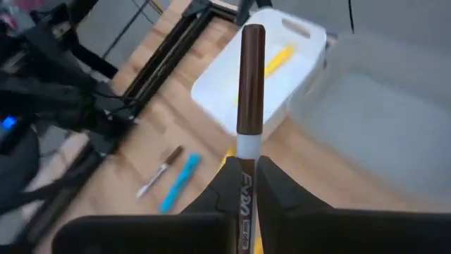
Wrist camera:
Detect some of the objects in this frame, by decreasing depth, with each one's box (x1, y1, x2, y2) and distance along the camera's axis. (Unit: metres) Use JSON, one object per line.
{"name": "white plastic tray", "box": [191, 8, 326, 140], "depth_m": 0.421}
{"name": "blue marker", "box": [159, 154, 201, 214], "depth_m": 0.418}
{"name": "yellow marker", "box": [234, 44, 295, 105], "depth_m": 0.410}
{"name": "yellow marker", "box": [218, 147, 237, 171], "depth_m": 0.402}
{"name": "clear plastic bin", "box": [288, 35, 451, 200], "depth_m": 0.318}

